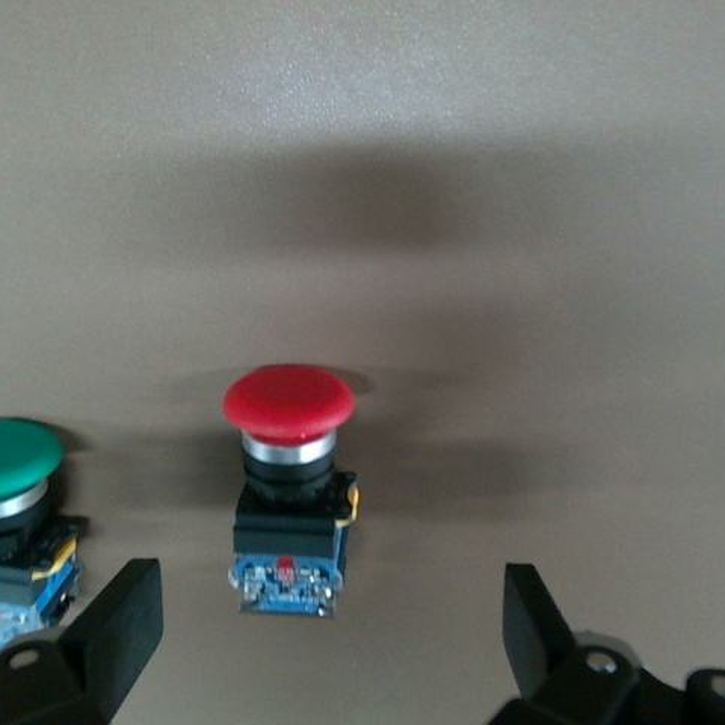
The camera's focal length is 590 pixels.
**For a straight-on approach to the red button at column 284, row 404, what lateral and vertical repositioning does the gripper need first? I need it in millimetres. No need to be exact. Count right and down as positive.**
-16, -47

**Compute the distance along the gripper's forward axis from the finger tips to the red button at column 284, row 404. I need it in millimetres. No need to be exact.**
13

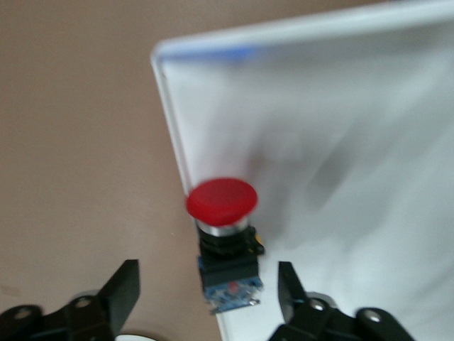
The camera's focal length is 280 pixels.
**For a straight-on approach to the red button, what lateral and vertical repositioning does the gripper need first? I need it in millimetres. No need to be exact. Count right and down as positive.**
4, -24

**Compute the distance along the gripper's forward axis from the finger tips to the red button. I need it in millimetres. No need to be exact.**
80

